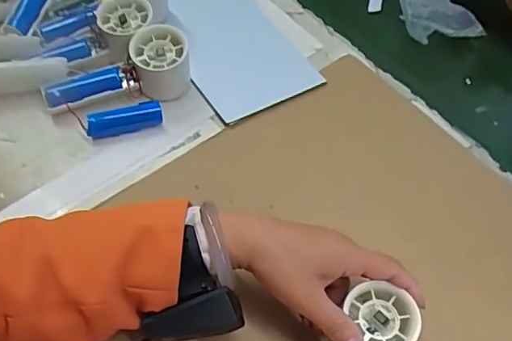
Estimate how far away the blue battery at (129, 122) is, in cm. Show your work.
Opposite edges: (86, 129), (162, 112)
Real span ≈ 7.7 cm
Span in pixels = √((162 - 86)² + (129 - 112)²) = 78 px
Focal length ≈ 510 px
Depth = focal length × real span / span in pixels = 510 × 7.7 / 78 = 50.3 cm
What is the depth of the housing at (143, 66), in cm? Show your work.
Opposite edges: (42, 90), (190, 74)
Real span ≈ 15.1 cm
Span in pixels = √((190 - 42)² + (90 - 74)²) = 149 px
Depth = focal length × real span / span in pixels = 510 × 15.1 / 149 = 51.7 cm
